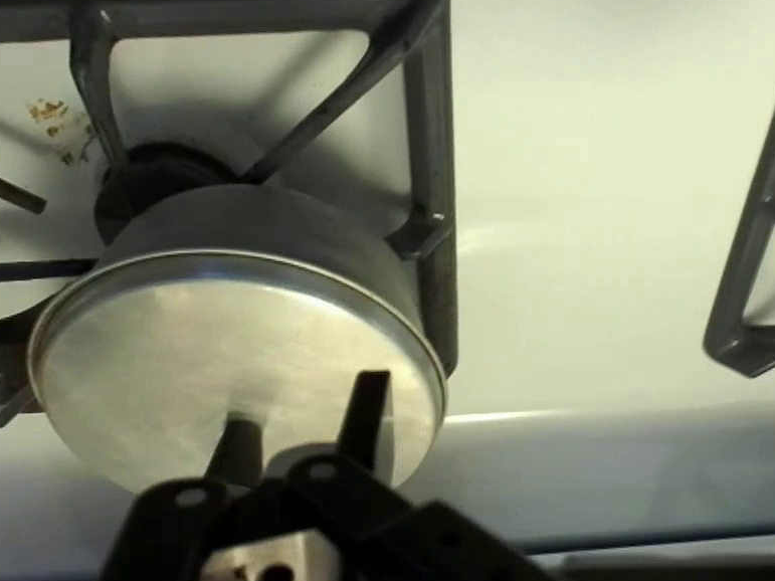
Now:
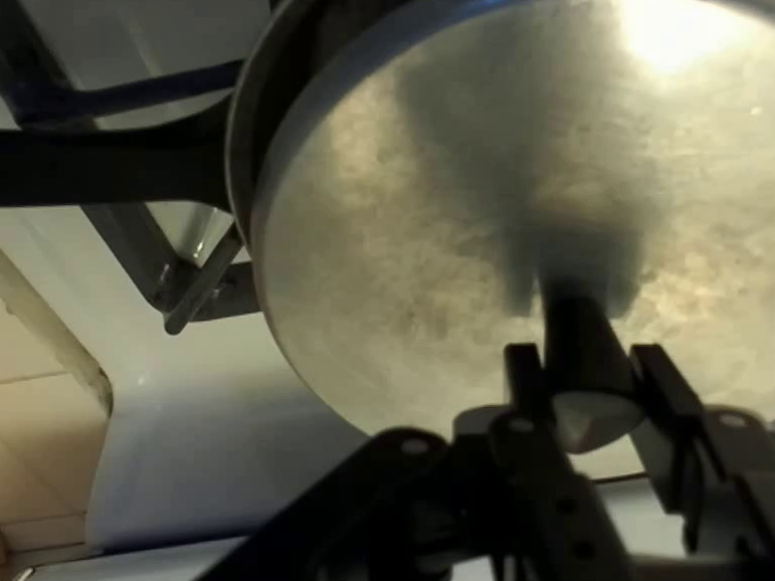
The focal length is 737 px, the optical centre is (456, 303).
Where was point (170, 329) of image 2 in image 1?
out of view
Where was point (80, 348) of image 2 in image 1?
out of view
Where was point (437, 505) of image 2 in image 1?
on the gripper
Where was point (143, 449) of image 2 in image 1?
out of view
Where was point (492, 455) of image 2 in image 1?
on the gripper
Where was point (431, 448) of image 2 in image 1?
on the gripper
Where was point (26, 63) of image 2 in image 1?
out of view
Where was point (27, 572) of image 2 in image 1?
out of view
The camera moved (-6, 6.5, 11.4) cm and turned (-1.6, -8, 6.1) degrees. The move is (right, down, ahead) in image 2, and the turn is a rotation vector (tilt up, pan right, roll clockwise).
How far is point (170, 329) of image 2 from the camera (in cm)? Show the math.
Same point in image 1: out of view, so can't triangulate
Estimated depth: about 31.3 cm
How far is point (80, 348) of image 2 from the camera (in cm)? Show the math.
Same point in image 1: out of view, so can't triangulate
Estimated depth: about 35.0 cm
